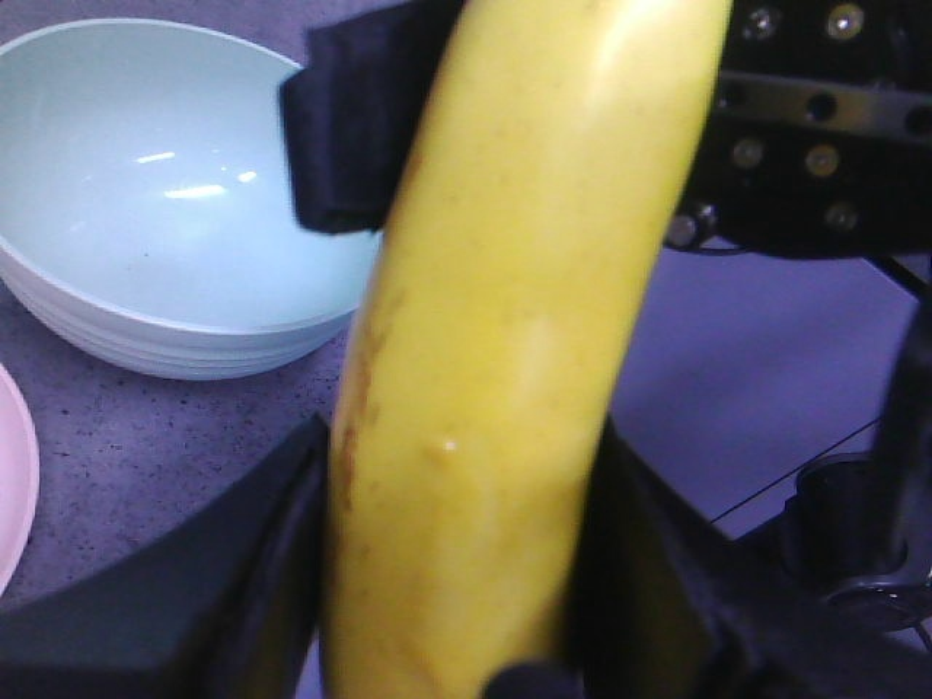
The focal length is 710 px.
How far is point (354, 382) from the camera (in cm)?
9.9
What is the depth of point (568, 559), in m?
0.102
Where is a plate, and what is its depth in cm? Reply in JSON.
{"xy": [18, 430], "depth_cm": 29.3}
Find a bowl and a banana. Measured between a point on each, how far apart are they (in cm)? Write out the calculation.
Bowl: at (153, 241), depth ≈ 39.2 cm
Banana: at (564, 115), depth ≈ 9.0 cm
Difference across the image ≈ 18.4 cm
Depth difference = 39.2 - 9.0 = 30.2 cm
Distance = √(difference across the image² + depth difference²) = √(18.4² + 30.2²) = 35.4 cm
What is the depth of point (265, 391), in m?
0.373
